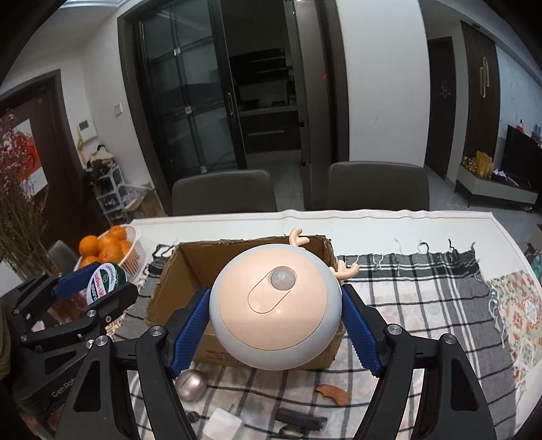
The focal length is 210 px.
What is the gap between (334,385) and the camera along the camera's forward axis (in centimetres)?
24.2

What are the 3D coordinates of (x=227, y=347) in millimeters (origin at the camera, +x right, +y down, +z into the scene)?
(-23, 56, 89)

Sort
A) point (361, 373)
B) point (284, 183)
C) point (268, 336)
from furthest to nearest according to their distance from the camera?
point (284, 183)
point (361, 373)
point (268, 336)

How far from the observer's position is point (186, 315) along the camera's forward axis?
0.277 ft

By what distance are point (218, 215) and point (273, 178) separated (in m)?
1.976

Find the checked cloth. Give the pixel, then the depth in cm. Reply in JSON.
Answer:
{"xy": [423, 298], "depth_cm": 32.2}

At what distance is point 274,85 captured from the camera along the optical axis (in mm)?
2757

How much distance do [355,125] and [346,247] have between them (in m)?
1.014

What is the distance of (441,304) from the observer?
0.978 ft

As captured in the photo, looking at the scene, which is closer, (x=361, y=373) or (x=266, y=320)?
(x=266, y=320)

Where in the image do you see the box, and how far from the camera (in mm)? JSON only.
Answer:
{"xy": [190, 271], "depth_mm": 332}

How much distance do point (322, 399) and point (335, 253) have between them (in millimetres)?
314

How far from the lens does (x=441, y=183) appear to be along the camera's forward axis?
81.33 inches

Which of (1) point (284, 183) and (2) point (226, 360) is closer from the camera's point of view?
(2) point (226, 360)

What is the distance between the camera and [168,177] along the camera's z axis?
1.641 m

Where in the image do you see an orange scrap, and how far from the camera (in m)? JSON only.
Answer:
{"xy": [334, 394], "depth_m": 0.223}

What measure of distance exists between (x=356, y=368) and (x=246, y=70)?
364.8cm

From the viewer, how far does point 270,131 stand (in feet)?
9.914

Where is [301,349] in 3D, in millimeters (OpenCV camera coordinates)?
(12, 52, 83)

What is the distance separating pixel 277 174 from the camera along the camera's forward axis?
8.521ft

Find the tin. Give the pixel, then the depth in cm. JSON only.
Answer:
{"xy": [105, 283], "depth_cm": 12.0}

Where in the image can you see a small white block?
(224, 423)
